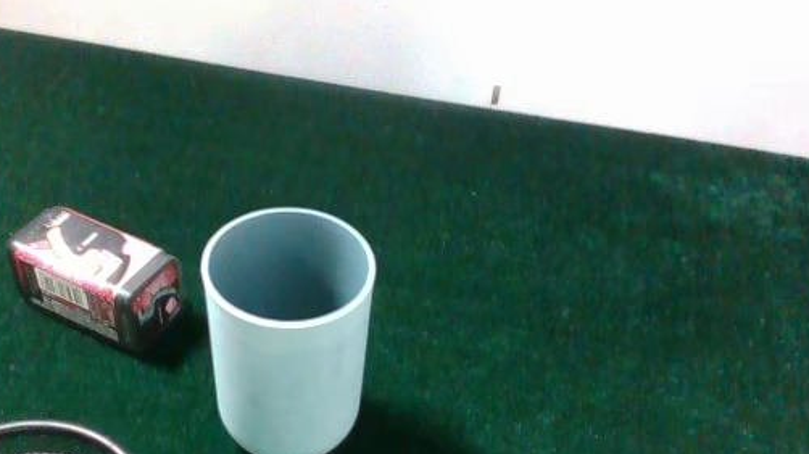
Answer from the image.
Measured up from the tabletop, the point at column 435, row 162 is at 0 mm.
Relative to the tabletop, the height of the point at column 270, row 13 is 44 mm.
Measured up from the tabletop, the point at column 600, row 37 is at 61 mm.
